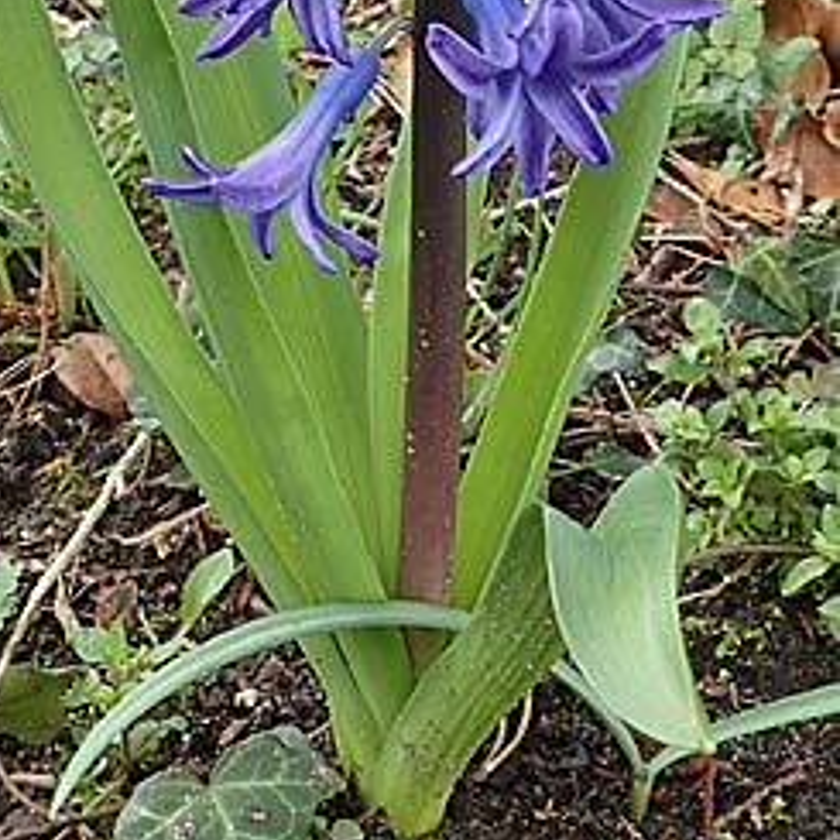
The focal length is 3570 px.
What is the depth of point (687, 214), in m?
0.872
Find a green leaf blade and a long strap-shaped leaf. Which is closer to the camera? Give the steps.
Green leaf blade: at (629, 608), depth ≈ 60.1 cm
Long strap-shaped leaf: at (546, 382), depth ≈ 66.2 cm
Depths: 60.1 < 66.2
Closer: green leaf blade
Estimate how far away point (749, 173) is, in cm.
87.5
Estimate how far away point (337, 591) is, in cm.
66.5
